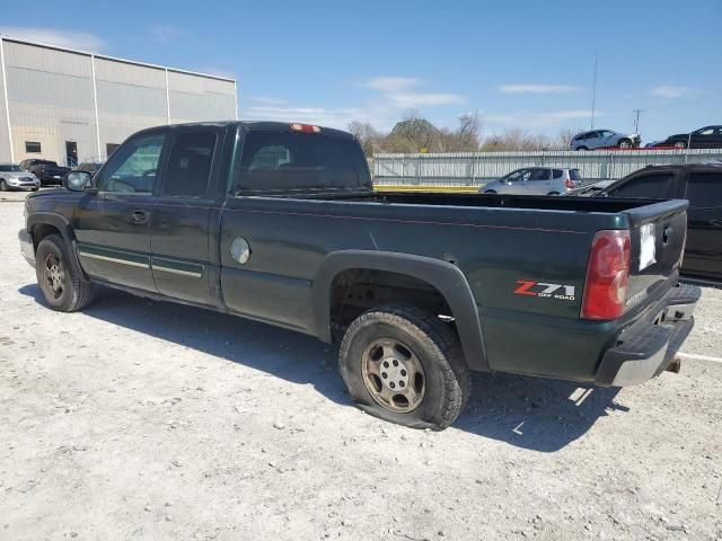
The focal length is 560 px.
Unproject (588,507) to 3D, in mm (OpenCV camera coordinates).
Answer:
(1112, 1162, 2744)

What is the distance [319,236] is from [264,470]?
4.80ft

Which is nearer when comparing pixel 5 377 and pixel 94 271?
pixel 5 377

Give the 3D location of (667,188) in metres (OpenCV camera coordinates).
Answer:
(3.90, -1.04, 7.15)

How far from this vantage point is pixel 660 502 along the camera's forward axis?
279 cm

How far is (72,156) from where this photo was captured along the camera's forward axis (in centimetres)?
4788

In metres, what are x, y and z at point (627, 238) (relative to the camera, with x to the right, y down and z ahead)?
(1.28, -0.15, 2.68)

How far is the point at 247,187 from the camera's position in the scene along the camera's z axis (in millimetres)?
4352

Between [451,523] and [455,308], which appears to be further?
[455,308]

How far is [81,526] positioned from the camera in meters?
2.62

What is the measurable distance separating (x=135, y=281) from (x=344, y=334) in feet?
7.39

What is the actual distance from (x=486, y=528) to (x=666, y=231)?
2.07m

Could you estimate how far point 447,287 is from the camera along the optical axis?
3.12 meters

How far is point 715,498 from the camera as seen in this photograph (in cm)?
281

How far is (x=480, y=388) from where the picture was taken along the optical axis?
13.8ft

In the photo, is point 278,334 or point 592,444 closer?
point 592,444

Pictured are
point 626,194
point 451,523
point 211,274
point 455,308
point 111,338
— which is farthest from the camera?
point 626,194

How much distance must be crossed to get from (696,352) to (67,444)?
5.00 metres

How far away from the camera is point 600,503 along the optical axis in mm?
2783

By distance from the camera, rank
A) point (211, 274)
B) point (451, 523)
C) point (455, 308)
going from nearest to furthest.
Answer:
point (451, 523)
point (455, 308)
point (211, 274)

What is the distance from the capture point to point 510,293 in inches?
116

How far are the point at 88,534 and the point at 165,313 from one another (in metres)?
3.79

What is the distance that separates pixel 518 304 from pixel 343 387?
68.8 inches
